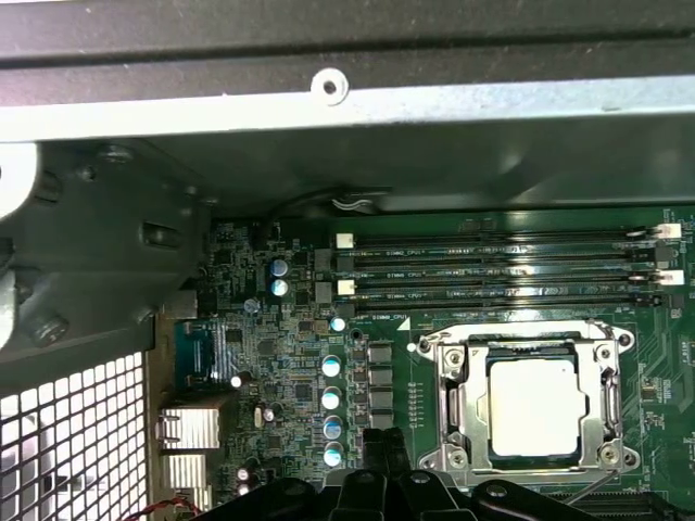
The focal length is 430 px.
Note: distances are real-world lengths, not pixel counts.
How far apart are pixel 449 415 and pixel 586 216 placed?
11.3cm

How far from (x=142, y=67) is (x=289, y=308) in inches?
6.07

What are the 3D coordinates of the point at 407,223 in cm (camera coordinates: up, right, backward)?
(2.1, 2.9, -20.5)

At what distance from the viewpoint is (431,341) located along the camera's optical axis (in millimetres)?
202

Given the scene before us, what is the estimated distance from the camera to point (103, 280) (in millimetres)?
105

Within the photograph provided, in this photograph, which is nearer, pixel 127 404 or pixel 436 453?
pixel 127 404

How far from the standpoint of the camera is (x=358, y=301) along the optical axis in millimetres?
203

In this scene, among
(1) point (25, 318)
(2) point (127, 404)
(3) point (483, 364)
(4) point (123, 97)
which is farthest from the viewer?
(3) point (483, 364)

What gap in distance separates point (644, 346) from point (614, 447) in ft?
0.161

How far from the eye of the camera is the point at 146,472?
16.9 cm

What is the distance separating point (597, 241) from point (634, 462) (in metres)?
0.106

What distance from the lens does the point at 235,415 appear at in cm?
19.9

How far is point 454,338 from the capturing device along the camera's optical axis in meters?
0.202

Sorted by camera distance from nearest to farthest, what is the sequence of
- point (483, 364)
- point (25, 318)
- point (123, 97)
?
point (123, 97)
point (25, 318)
point (483, 364)

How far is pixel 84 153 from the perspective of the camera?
0.288 feet

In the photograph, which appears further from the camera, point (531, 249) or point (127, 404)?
point (531, 249)

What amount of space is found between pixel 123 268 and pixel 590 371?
0.194 m

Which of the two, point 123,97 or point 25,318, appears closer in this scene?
point 123,97

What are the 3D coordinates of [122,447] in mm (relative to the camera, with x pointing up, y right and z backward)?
(-65, -80, -153)

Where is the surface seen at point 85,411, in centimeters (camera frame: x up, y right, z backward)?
(-4.6, -8.2, -13.3)

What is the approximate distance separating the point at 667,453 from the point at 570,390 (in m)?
0.059

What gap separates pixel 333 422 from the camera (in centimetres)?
19.5

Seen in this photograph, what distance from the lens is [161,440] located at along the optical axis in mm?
176
